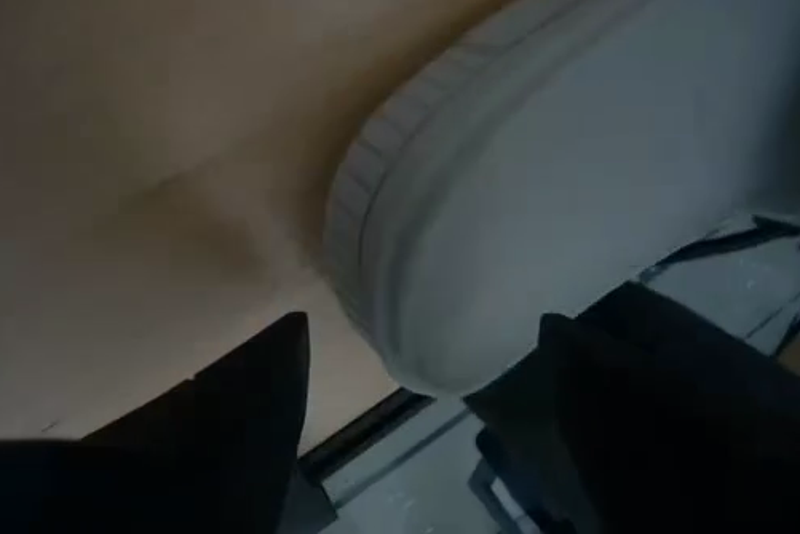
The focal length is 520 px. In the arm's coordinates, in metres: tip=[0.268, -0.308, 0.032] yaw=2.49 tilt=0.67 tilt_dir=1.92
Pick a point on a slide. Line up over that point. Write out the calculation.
Slide: at (534, 199)
Going straight down, the gripper lands at: (411, 327)
Offset right in the image ≈ 0.033 m
Offset up in the image ≈ 0.021 m
Image right, in the arm's axes = (cos(yaw), sin(yaw)) = (cos(2.49), sin(2.49)) = (-0.795, 0.606)
Image up, in the arm's axes = (-sin(yaw), cos(yaw)) = (-0.606, -0.795)
Move = offset right · image right + offset up · image up = 0.033 · (-0.795, 0.606) + 0.021 · (-0.606, -0.795) = (-0.039, 0.003) m
Target = tip + move = (0.268, -0.308) + (-0.039, 0.003) = (0.229, -0.305) m
Distance to move = √((-0.039)² + 0.003²) = 0.039 m
Lined up already (within 0.02 m)? 0.039 ≥ 0.02, so no
